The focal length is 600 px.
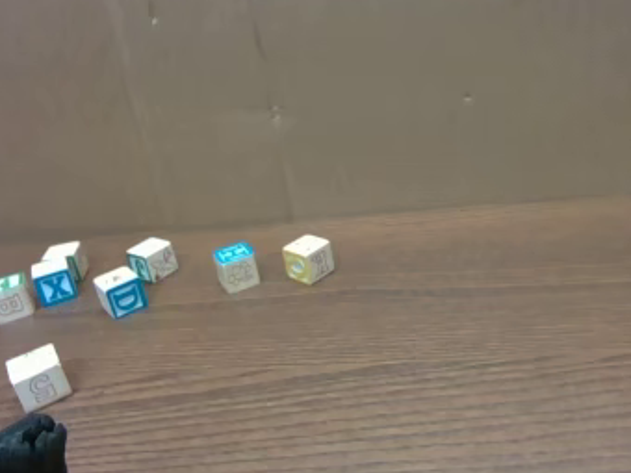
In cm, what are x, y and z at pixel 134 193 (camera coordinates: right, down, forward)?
(-19.8, -4.8, 69.4)

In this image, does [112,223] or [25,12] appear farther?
[112,223]

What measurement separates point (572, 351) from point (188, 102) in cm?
44.1

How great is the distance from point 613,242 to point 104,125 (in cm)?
52.2

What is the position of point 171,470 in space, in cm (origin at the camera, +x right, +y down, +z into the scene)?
(-8.2, 13.5, 35.8)

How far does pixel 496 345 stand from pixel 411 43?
0.984ft

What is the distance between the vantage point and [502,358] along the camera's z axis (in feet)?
1.282

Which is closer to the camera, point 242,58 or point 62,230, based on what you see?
point 242,58

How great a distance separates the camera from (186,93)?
24.59 inches

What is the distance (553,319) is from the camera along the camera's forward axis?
41.8cm

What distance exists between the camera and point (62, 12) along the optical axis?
0.615 metres

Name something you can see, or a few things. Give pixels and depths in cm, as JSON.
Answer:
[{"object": "cardboard wall", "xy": [386, 45], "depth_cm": 56.2}]

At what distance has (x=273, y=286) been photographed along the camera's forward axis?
533mm

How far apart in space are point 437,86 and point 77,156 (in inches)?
15.71

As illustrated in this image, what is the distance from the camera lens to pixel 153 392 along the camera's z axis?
0.429 m

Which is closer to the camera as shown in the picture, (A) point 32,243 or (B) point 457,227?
(B) point 457,227

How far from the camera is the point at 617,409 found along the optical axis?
333 millimetres

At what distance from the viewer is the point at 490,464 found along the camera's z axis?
1.037ft
